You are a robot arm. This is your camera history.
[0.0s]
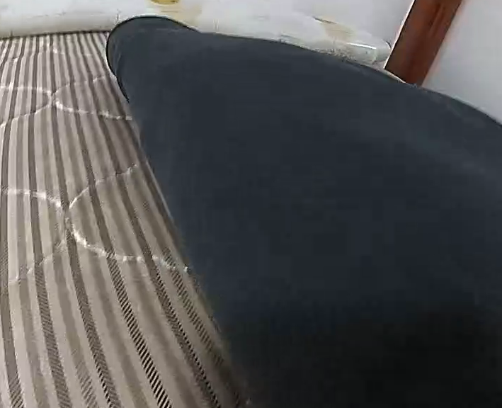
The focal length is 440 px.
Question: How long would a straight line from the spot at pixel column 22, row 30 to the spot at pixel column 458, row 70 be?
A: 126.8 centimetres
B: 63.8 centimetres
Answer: B: 63.8 centimetres

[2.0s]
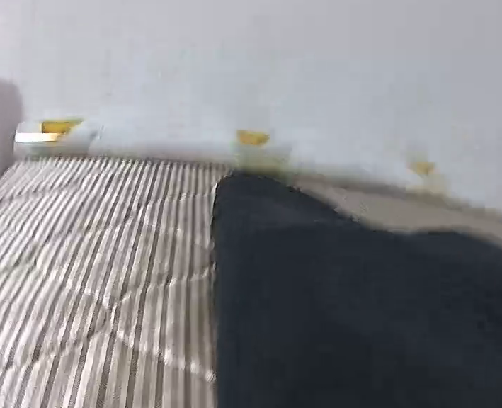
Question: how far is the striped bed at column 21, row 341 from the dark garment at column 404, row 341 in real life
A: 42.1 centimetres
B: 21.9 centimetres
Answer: B: 21.9 centimetres

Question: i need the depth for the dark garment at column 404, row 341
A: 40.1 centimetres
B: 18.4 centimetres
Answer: B: 18.4 centimetres

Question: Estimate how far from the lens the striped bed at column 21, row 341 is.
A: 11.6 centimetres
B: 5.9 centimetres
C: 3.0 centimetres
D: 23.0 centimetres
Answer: D: 23.0 centimetres

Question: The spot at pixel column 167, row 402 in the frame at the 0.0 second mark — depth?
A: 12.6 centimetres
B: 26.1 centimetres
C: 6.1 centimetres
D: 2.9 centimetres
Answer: A: 12.6 centimetres

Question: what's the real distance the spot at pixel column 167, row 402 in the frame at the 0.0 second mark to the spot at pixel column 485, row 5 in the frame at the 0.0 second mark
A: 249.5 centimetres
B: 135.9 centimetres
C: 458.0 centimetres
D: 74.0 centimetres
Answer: D: 74.0 centimetres

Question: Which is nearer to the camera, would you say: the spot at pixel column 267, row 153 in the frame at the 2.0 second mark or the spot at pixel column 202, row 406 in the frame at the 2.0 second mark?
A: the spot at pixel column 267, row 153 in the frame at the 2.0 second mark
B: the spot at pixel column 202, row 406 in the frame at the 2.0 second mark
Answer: B: the spot at pixel column 202, row 406 in the frame at the 2.0 second mark

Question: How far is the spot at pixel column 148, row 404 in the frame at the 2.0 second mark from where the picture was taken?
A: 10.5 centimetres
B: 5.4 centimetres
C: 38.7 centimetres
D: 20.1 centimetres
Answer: D: 20.1 centimetres

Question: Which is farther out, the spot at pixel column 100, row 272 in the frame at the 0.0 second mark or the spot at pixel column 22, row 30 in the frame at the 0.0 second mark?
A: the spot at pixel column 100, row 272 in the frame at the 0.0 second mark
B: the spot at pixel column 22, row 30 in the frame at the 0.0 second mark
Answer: B: the spot at pixel column 22, row 30 in the frame at the 0.0 second mark

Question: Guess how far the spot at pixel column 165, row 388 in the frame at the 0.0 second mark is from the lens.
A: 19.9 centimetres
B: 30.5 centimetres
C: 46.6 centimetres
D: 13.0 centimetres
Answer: D: 13.0 centimetres

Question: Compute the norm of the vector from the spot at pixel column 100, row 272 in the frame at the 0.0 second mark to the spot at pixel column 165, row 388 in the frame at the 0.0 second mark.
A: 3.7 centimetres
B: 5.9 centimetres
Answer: B: 5.9 centimetres

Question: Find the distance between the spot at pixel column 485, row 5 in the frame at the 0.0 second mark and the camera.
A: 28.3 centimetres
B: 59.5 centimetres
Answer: B: 59.5 centimetres

